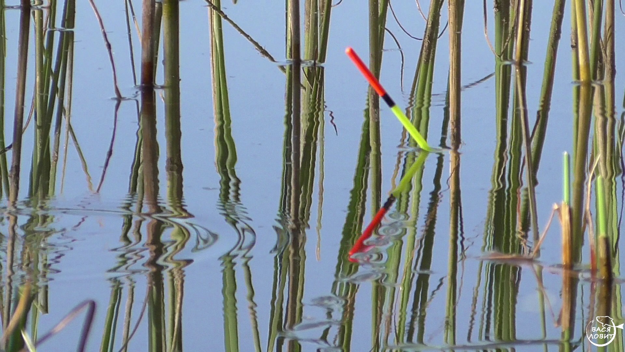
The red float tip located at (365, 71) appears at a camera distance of 32 in.
